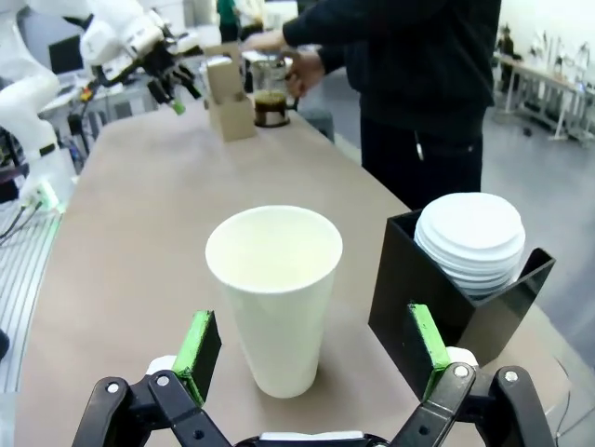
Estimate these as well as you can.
**Which of the spot at (369, 351) and the spot at (72, 160) is at the greater distance from the camera?**
the spot at (72, 160)

**Please identify which of the spot at (174, 13) and the spot at (82, 188) is nearest the camera.**
the spot at (82, 188)

**Let me know the depth of the spot at (203, 237).**
48.8 cm

**Quick one: depth of the spot at (21, 232)?**
75.1 cm

**Please tell me the depth of the spot at (535, 137) as seen from the camera.**
353.4 cm

